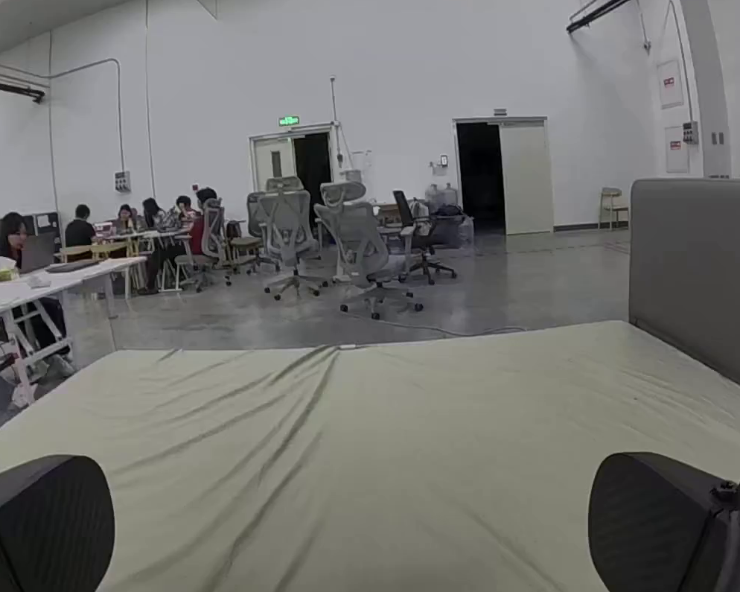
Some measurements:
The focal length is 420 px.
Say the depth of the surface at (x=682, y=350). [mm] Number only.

1164

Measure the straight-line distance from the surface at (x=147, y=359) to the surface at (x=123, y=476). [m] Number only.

0.681

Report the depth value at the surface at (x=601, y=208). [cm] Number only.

615.9

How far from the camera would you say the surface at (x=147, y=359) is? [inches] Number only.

53.0

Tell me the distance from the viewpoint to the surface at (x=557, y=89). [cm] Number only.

571.1

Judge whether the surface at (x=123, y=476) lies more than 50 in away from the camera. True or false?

False.

